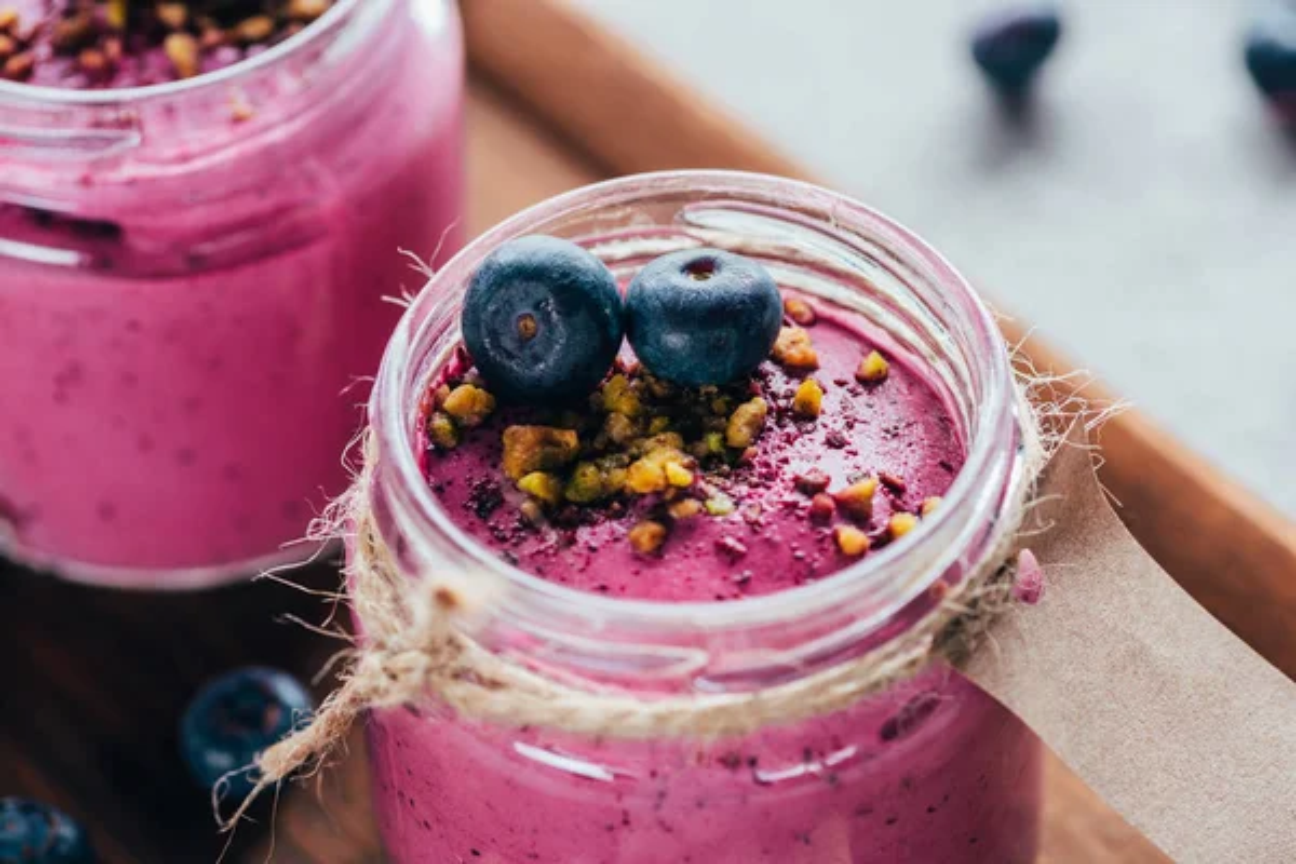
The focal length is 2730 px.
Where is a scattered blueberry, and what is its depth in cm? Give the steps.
Location: (543, 320)
Edges: (530, 238), (554, 400)
Size in pixels = √((554 - 530)² + (400 - 238)²) = 164 px
Actual size ≈ 1.7 cm
Depth = focal length · actual size / size in pixels = 2730 · 1.7 / 164 = 28.3 cm
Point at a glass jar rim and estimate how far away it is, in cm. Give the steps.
Location: (752, 605)
Edges: (376, 398), (1011, 450)
Size in pixels = √((1011 - 376)² + (450 - 398)²) = 637 px
Actual size ≈ 6.4 cm
Depth = focal length · actual size / size in pixels = 2730 · 6.4 / 637 = 27.4 cm
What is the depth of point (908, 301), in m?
0.301
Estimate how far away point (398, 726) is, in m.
0.286
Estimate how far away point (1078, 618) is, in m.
0.283
